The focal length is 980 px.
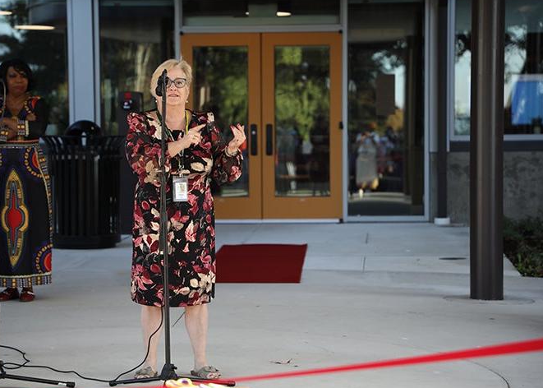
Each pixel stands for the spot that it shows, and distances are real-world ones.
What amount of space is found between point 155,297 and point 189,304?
190 mm

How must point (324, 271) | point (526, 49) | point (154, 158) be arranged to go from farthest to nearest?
1. point (526, 49)
2. point (324, 271)
3. point (154, 158)

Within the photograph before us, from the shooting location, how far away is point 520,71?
1342cm

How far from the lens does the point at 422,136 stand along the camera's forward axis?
44.8ft

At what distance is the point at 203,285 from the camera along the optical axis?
533 cm

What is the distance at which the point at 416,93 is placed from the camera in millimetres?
13684

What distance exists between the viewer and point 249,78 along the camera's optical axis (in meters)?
13.7

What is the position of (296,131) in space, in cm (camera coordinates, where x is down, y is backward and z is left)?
(-87, -1382, -35)

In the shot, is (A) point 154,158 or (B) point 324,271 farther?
(B) point 324,271

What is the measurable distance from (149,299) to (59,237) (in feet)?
20.9

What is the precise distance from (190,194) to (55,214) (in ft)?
21.5

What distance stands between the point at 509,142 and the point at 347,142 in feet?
7.25

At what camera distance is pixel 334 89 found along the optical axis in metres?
13.7

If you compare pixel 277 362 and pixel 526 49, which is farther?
pixel 526 49

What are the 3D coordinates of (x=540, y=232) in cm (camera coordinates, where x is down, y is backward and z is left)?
(47, -1215, -333)

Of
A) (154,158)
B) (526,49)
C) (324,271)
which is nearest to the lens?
(154,158)

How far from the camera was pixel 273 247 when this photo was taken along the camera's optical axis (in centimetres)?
1135

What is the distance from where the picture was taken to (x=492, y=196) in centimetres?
793

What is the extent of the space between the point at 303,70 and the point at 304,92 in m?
0.31

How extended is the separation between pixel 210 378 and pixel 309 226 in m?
8.21

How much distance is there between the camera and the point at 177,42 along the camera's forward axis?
45.3 ft

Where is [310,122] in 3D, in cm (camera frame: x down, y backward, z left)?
(-100, -1380, -54)
